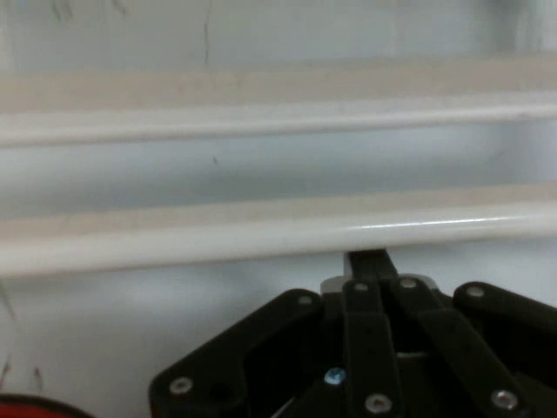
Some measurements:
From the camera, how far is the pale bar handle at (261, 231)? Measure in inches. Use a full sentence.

The estimated depth of the pale bar handle at (261, 231) from the camera is 6.3 in.

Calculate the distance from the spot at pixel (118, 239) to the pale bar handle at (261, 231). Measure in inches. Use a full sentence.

The pale bar handle at (261, 231) lies at a distance from the spot at pixel (118, 239) of about 1.7 in.

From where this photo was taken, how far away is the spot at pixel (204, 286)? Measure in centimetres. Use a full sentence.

The distance from the camera to the spot at pixel (204, 286) is 28.4 cm.

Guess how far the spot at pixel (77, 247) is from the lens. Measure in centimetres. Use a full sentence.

The spot at pixel (77, 247) lies at roughly 15.5 cm from the camera.

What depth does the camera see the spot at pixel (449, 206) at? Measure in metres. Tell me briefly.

The depth of the spot at pixel (449, 206) is 0.169 m.

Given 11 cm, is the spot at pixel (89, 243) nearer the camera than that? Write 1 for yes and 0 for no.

0

